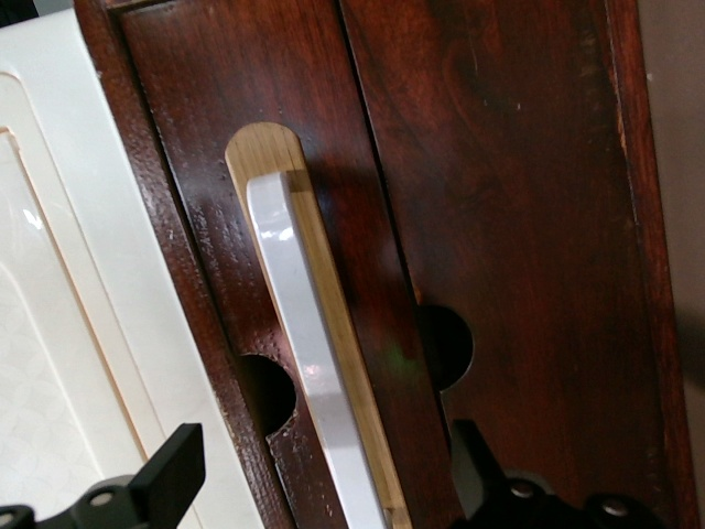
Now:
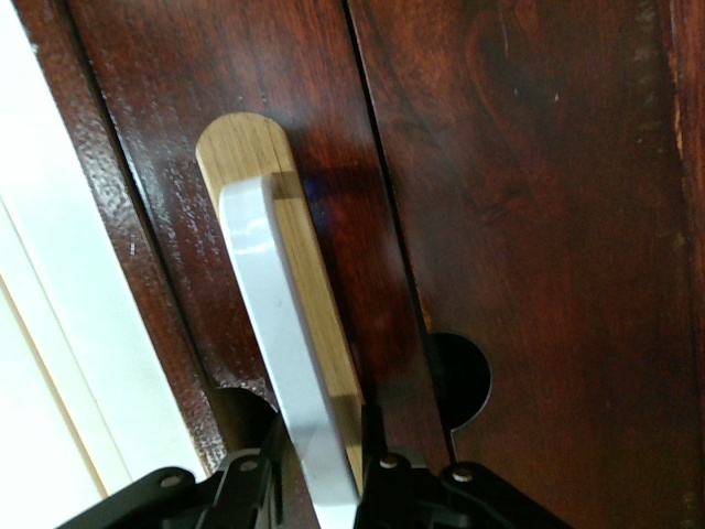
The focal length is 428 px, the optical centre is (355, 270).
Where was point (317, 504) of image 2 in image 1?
[326, 445]
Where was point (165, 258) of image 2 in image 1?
[198, 243]
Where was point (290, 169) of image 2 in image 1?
[301, 167]
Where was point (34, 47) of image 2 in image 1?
[99, 74]
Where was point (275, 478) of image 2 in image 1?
on the gripper
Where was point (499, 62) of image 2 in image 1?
[471, 78]
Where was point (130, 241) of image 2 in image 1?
[169, 229]
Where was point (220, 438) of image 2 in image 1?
[242, 399]
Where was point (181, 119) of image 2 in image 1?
[212, 128]
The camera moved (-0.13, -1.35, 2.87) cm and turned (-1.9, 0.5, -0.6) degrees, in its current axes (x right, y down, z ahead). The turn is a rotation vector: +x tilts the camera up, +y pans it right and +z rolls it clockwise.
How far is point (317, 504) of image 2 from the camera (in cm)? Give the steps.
Same point in image 1: (326, 445)
Lens distortion: small
With the camera's turn undone = (326, 445) rotated by (1.9, -0.5, 0.6) degrees = (321, 428)
Shift in y = 428 - 504 = -76 px
Pixels from centre = 428 - 270 = 158 px
Depth = (focal length × move down - pixels from centre × move ahead) / shift = (428 × (-1.35) - 158 × 2.87) / (-76) = (-577.8 - 453.46) / (-76) = -1031.26 / (-76) = 13.6 cm
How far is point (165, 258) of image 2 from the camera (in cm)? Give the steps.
Same point in image 1: (198, 243)
Lens distortion: small
With the camera's turn undone = (198, 243) rotated by (1.9, -0.5, 0.6) degrees = (194, 227)
Shift in y = 227 - 258 = -31 px
Pixels from centre = 227 - 270 = -43 px
Depth = (focal length × move down - pixels from centre × move ahead) / shift = (428 × (-1.35) - (-43) × 2.87) / (-31) = (-577.8 - (-123.41)) / (-31) = -454.39 / (-31) = 14.7 cm
